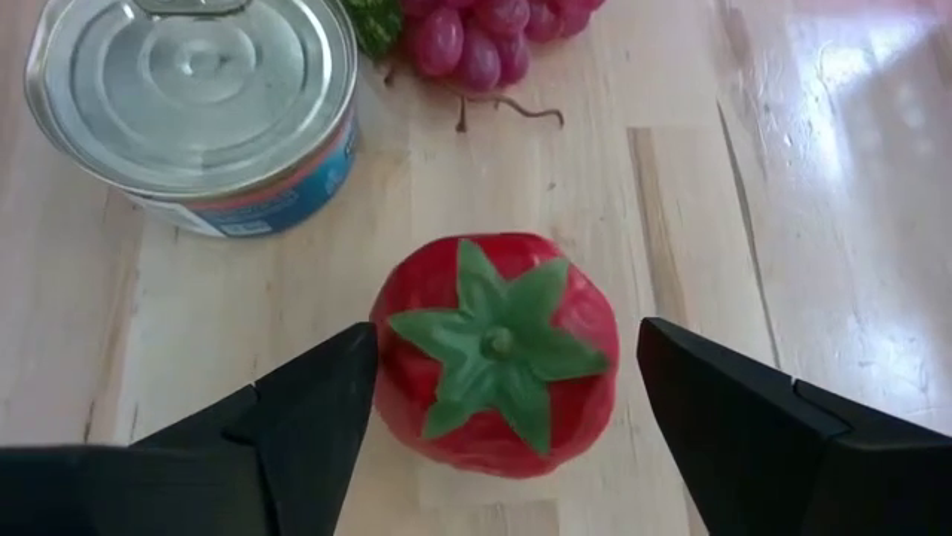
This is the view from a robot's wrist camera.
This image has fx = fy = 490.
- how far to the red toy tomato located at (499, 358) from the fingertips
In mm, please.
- 7 mm.
